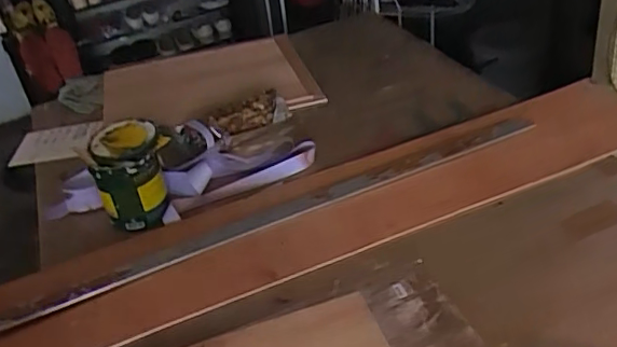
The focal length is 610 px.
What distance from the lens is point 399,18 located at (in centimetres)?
253.1

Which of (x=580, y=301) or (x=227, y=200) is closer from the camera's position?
(x=580, y=301)

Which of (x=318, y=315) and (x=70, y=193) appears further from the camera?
(x=70, y=193)

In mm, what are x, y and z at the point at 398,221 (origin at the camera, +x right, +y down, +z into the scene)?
(135, 72, 913)

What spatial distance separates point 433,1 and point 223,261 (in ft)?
6.303

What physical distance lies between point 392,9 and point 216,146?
157.6 cm

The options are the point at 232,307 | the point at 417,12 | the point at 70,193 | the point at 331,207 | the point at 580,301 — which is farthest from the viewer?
the point at 417,12

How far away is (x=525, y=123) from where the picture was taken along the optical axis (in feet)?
3.520

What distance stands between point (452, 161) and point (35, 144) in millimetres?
841

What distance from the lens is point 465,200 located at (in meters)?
0.933

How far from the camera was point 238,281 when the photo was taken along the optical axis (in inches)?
33.48

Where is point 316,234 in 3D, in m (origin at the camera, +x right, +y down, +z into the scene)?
(0.012, 0.089, 0.893)

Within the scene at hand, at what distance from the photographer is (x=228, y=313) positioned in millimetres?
834

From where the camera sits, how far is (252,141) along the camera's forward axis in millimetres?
1143

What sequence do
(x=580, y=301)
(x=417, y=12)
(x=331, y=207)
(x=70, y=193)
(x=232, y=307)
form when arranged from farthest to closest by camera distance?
(x=417, y=12) > (x=70, y=193) > (x=331, y=207) > (x=232, y=307) > (x=580, y=301)

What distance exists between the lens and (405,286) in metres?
0.804

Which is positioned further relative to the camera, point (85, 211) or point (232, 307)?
point (85, 211)

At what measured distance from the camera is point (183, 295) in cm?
85.7

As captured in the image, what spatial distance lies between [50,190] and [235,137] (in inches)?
13.97

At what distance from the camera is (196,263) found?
2.892ft

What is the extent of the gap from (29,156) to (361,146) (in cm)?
66.2

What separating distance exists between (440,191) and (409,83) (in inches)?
13.52

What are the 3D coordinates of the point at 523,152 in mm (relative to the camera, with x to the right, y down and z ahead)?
(356, -35, 1006)
